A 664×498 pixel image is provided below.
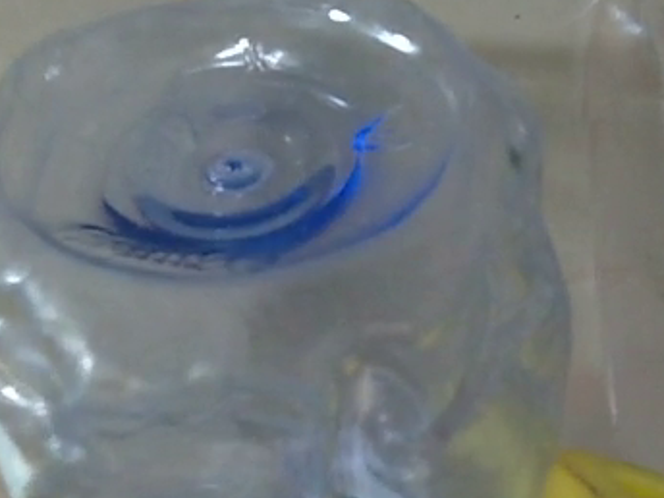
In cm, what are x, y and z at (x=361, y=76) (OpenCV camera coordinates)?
(0.3, -1.8, 7.9)

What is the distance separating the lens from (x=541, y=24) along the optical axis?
0.089 metres

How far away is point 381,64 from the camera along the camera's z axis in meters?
0.079

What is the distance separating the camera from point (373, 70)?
7.9 centimetres

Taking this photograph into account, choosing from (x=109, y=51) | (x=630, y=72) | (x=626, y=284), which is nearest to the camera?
(x=109, y=51)

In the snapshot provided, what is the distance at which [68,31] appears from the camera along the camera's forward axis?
7.5cm

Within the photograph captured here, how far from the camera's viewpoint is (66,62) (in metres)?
0.075

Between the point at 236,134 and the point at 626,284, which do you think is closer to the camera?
the point at 236,134

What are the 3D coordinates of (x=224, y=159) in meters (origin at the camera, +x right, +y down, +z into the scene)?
(-0.011, -0.009, 0.077)

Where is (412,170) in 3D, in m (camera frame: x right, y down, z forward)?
(0.008, -0.008, 0.081)

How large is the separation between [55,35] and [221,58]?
0.017m

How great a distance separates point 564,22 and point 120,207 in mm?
55

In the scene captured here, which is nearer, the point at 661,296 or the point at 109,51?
the point at 109,51

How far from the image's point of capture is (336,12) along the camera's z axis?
7.8cm

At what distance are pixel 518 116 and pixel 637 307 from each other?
5.5 centimetres

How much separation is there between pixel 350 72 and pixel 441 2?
1.4 centimetres

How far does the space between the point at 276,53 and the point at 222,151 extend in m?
0.012

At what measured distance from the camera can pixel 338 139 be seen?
3.10 inches

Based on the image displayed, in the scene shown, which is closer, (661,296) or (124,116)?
(124,116)

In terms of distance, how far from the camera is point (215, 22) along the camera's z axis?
7.5cm

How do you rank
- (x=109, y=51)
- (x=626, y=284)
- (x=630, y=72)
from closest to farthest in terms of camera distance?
(x=109, y=51), (x=630, y=72), (x=626, y=284)

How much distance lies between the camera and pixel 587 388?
0.497 feet
